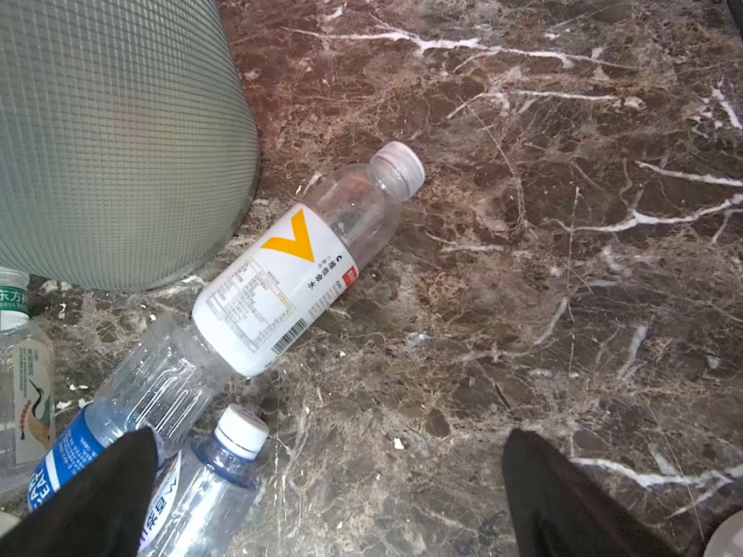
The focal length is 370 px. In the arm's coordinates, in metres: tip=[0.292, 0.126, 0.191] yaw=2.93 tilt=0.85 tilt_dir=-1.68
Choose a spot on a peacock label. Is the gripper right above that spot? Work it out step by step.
Peacock label: at (33, 357)
Where the gripper would land: (352, 415)
Error right in the picture ≈ -0.230 m
Error up in the picture ≈ 0.039 m
Picture right, in the arm's axes = (cos(yaw), sin(yaw)) = (cos(2.93), sin(2.93)) = (-0.978, 0.210)
Picture up, in the arm's axes = (-sin(yaw), cos(yaw)) = (-0.210, -0.978)
Move = error right · picture right + error up · picture up = -0.230 · (-0.978, 0.210) + 0.039 · (-0.210, -0.978) = (0.217, -0.086) m
Goal = tip + move = (0.292, 0.126) + (0.217, -0.086) = (0.509, 0.040) m
Length of the move = √(0.217² + (-0.086)²) = 0.233 m
Lined up (within 0.02 m)? 0.233 ≥ 0.02, so no
